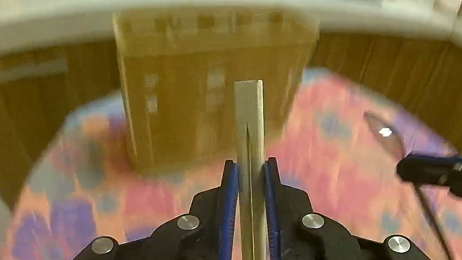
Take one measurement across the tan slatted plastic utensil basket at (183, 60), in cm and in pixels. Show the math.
Physical span ≈ 15.3 cm
Edge pixels: (213, 8), (231, 154)
Apparent span = sqrt((231 - 213)^2 + (154 - 8)^2) = 147 px
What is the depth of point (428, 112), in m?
0.985
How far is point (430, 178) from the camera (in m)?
0.153
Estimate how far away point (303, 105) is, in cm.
40.5
